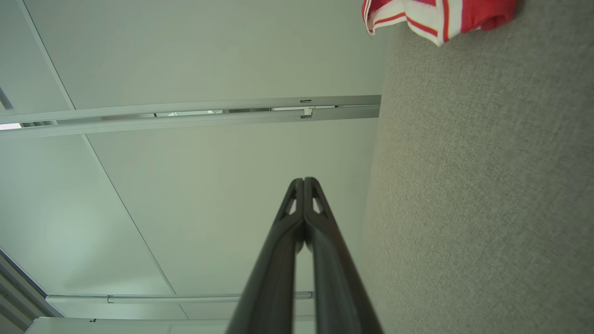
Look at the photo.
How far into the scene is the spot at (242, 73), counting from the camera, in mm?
About 526 mm from the camera.

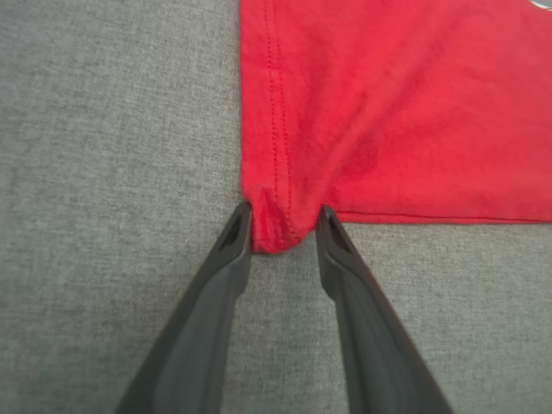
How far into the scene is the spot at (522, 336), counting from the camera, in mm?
About 131 mm from the camera.

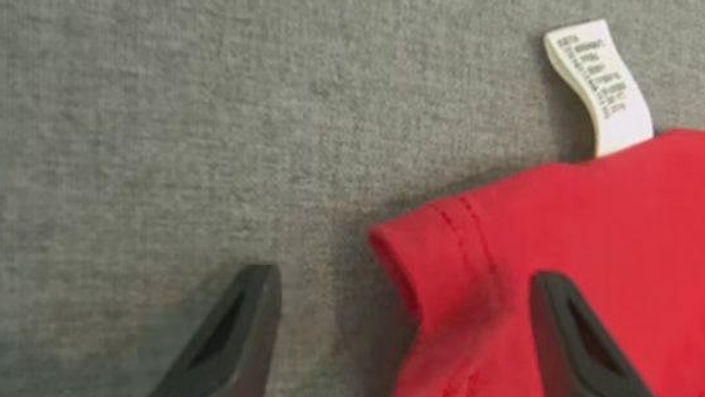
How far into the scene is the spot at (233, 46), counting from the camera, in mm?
About 103 mm from the camera.

